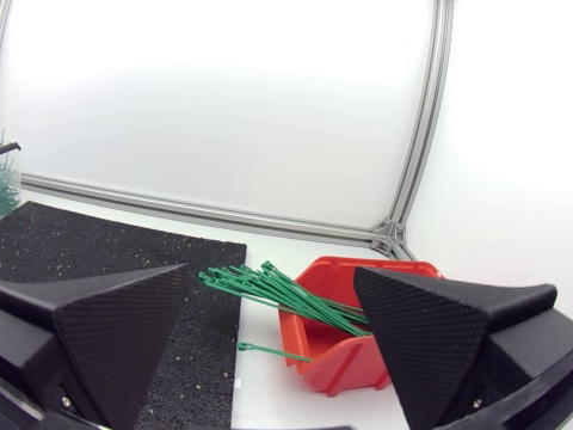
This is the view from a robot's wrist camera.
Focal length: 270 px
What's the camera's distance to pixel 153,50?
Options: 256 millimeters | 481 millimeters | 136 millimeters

481 millimeters

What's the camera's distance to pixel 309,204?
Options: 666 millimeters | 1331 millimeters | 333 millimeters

666 millimeters

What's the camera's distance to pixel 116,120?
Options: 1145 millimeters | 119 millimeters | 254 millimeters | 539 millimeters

539 millimeters

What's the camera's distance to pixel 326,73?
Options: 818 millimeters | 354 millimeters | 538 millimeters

538 millimeters

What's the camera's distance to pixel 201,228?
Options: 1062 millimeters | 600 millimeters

600 millimeters

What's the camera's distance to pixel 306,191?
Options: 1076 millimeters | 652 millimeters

652 millimeters

